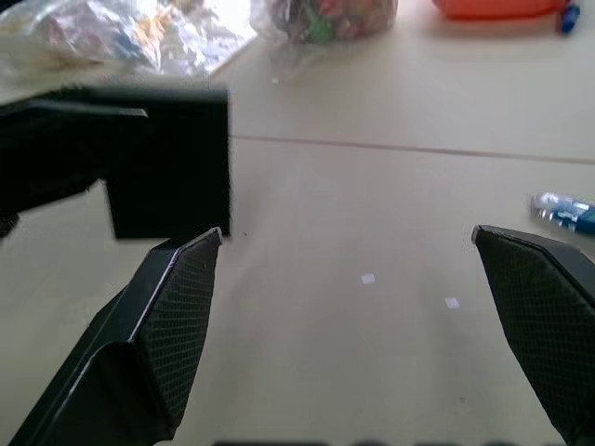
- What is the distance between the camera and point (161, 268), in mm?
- about 71 millimetres
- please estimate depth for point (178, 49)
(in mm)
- about 410 millimetres
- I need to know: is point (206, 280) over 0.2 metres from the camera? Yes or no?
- no
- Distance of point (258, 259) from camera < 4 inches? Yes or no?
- no
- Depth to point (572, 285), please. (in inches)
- about 2.6 inches
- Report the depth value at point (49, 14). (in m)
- about 0.428 metres
